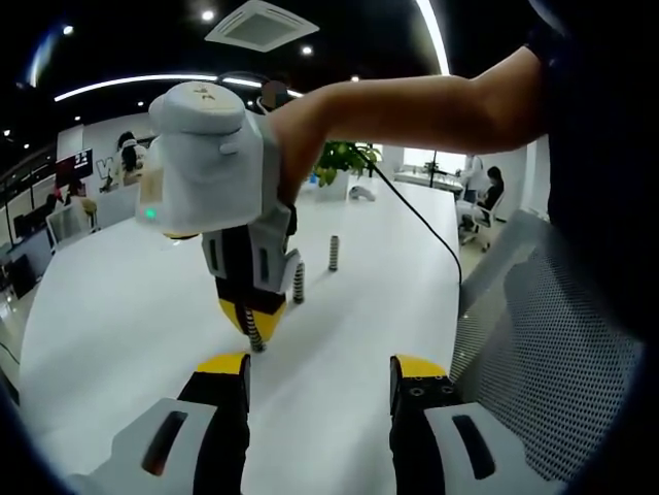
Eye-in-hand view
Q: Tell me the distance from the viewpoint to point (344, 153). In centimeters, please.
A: Its depth is about 79.5 cm.
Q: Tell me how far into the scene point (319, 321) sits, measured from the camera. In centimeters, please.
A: The camera is 24.8 cm from point (319, 321).
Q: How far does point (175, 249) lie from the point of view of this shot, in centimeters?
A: Around 41.4 cm.
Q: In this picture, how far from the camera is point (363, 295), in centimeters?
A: 29.7 cm from the camera.
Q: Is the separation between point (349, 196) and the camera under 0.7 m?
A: No.
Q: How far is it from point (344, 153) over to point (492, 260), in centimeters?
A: The distance is about 69.4 cm.
